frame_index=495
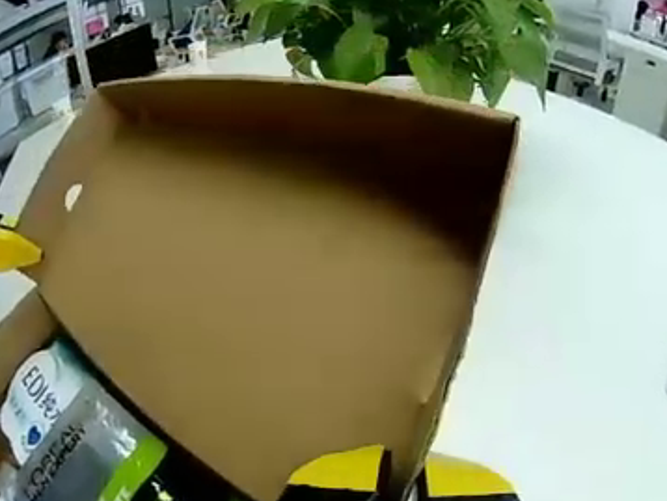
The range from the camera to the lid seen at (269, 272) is 179 mm.
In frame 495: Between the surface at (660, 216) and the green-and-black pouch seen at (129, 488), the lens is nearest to the green-and-black pouch seen at (129, 488).
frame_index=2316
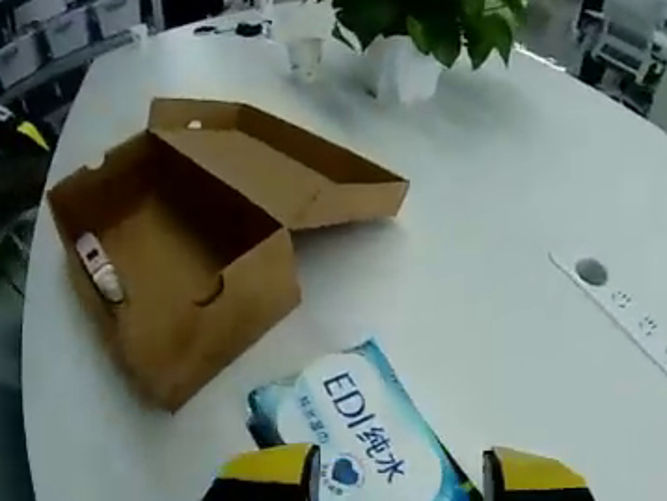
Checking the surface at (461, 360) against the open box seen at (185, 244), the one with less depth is the surface at (461, 360).
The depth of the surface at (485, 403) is 273 mm.
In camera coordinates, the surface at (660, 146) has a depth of 580 mm.
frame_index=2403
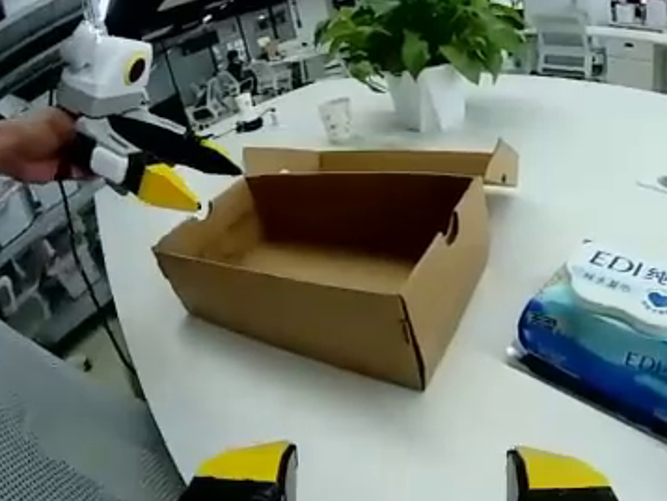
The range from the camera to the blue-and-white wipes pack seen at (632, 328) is 169 mm.
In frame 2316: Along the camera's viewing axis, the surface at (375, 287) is 363 mm out.
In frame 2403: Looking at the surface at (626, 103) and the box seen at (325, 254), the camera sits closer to the box seen at (325, 254).
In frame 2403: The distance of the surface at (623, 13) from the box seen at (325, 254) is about 5791 mm.
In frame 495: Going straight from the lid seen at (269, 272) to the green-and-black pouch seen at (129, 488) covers 135 mm.
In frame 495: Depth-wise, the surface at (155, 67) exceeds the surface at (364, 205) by 2002 mm.
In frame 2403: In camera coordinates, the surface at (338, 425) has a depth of 252 mm.
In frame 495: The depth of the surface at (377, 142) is 175 mm.
